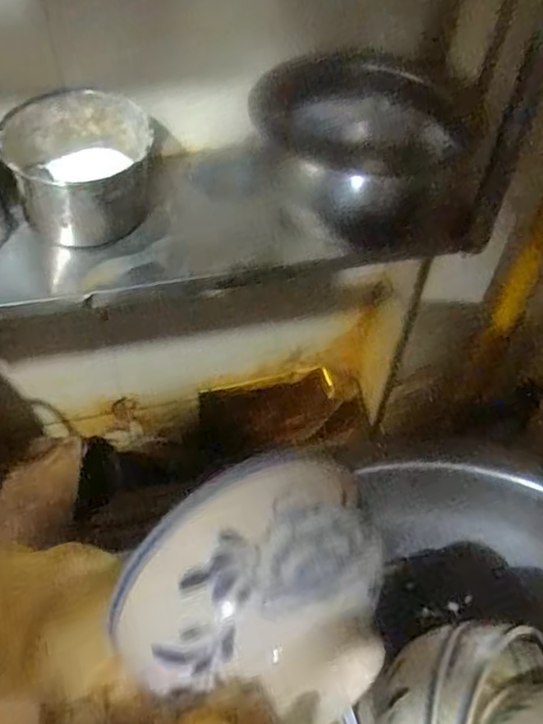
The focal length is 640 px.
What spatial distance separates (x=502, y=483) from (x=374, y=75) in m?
0.518

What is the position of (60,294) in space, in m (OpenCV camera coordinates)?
(-0.245, -0.080, 0.718)

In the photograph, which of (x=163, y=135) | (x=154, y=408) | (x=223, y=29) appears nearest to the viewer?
(x=223, y=29)

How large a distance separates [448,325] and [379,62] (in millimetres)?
544

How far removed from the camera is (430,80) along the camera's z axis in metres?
0.794

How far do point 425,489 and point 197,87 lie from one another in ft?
1.867

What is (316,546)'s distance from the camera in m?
0.365

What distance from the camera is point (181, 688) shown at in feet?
1.190

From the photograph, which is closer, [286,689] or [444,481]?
[286,689]

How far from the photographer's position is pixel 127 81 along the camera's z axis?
793 millimetres

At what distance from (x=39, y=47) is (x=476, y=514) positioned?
0.728m

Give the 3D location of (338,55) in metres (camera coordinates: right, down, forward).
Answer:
(0.087, -0.394, 0.778)

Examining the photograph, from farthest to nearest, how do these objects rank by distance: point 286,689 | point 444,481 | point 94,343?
point 94,343
point 444,481
point 286,689

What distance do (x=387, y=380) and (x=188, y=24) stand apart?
31.32 inches

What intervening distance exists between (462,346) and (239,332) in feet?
1.354

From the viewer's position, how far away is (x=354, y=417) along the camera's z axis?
1.361m

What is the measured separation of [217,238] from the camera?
2.566 ft

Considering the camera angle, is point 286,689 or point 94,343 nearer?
point 286,689

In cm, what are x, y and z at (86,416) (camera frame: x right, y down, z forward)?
(-38.3, 10.7, 131.7)

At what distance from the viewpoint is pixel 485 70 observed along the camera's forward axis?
77.5 cm

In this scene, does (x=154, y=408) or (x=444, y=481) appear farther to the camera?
(x=154, y=408)

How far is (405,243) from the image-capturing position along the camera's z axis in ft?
2.464

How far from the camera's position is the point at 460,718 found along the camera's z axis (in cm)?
52.8
